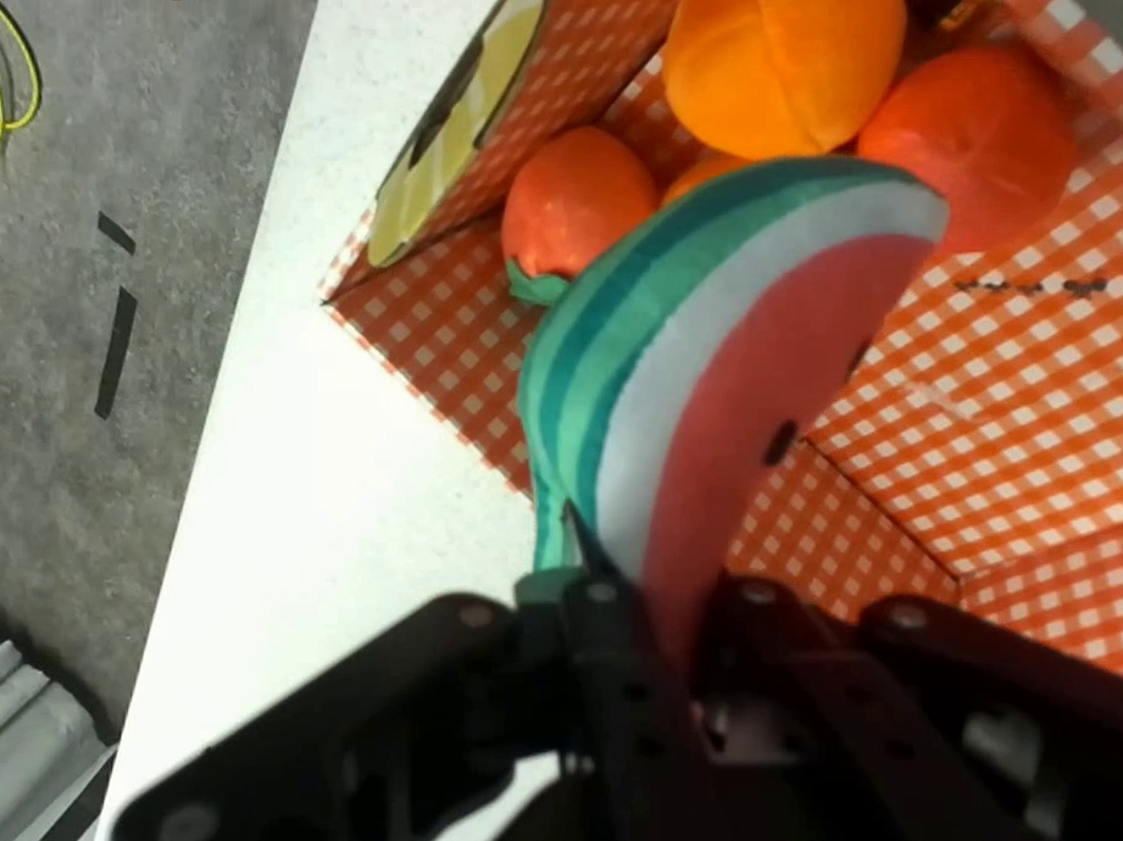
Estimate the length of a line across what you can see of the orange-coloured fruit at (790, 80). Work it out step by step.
Real size ≈ 5.5 cm
Edges: (663, 80), (891, 80)
Apparent size = 891 - 663 = 228 px
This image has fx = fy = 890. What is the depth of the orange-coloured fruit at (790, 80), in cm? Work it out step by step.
Distance from the camera = focal length · real size / apparent size = 890 · 5.5 / 228 = 21.5 cm
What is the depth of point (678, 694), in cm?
9.8
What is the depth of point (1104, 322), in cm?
25.8
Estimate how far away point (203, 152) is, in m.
1.673
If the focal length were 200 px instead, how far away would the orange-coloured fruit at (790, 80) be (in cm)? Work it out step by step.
Distance from the camera = focal length · real size / apparent size = 200 · 5.5 / 228 = 4.8 cm
